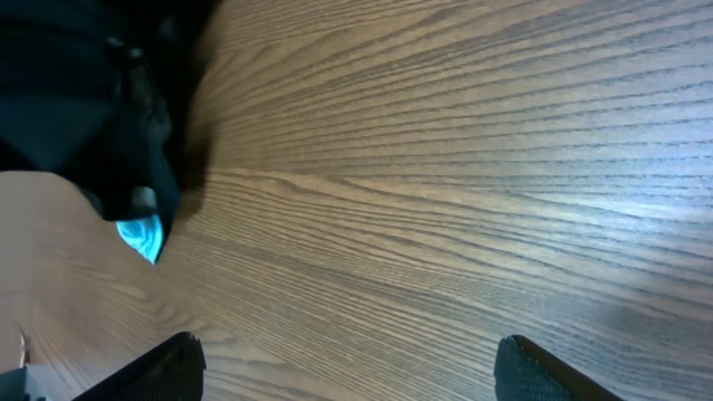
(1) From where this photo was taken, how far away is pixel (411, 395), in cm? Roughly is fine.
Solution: 29
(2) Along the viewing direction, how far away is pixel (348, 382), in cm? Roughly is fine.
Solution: 32
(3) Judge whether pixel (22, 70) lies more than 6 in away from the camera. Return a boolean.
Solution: True
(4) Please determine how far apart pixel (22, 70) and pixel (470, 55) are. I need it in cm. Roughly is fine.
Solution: 37
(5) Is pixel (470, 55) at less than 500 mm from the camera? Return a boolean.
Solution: True
